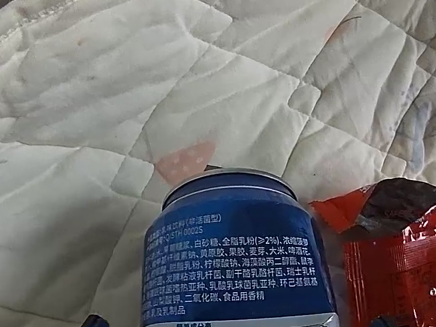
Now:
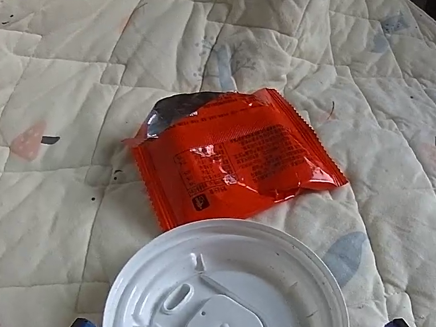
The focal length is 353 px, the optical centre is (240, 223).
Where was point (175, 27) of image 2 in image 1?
[385, 62]
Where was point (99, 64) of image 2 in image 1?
[291, 78]
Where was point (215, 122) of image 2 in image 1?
[432, 236]
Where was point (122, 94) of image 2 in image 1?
[313, 131]
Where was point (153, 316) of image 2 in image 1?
out of view
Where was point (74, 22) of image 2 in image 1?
[278, 14]
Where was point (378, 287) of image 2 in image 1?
out of view
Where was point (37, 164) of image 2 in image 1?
hidden
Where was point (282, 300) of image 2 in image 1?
out of view
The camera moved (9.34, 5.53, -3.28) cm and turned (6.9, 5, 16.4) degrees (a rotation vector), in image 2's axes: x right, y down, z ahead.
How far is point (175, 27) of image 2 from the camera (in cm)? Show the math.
In image 1: (385, 62)
Lens distortion: too large to triangulate
Depth by eye ≈ 23.7 cm
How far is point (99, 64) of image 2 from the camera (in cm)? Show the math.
In image 1: (291, 78)
Lens distortion: too large to triangulate
Depth by eye ≈ 22.0 cm
